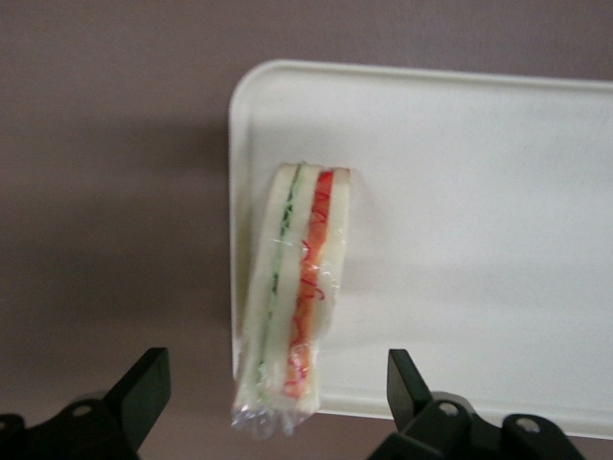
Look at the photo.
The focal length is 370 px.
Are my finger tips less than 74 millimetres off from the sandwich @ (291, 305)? Yes.
